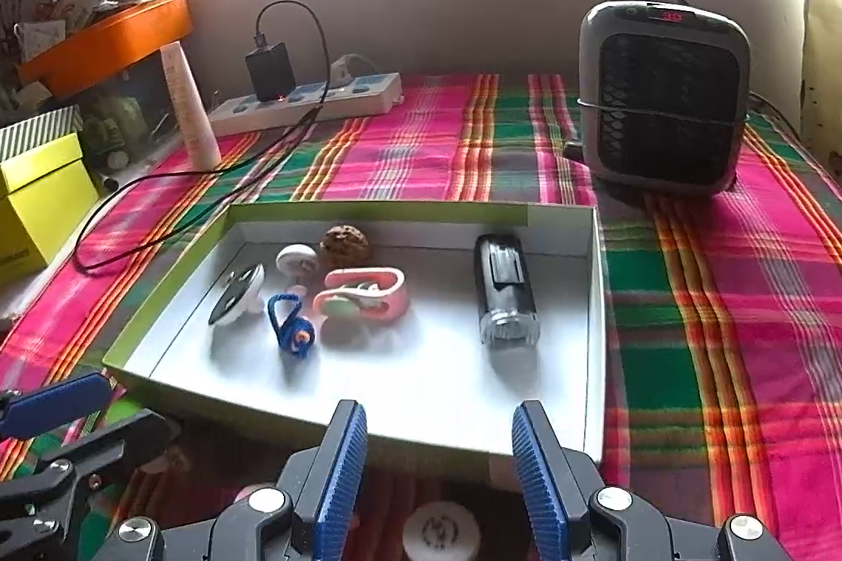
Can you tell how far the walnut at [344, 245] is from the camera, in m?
About 0.251 m from the camera.
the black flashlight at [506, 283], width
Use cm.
Roughly 2.4 cm.
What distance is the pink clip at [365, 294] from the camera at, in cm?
Roughly 23.0 cm.
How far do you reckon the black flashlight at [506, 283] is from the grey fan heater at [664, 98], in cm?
It's about 16.6 cm.
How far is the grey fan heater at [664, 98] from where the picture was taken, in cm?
The grey fan heater at [664, 98] sits about 24.2 cm away.
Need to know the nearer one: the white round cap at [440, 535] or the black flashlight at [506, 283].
The white round cap, I think.
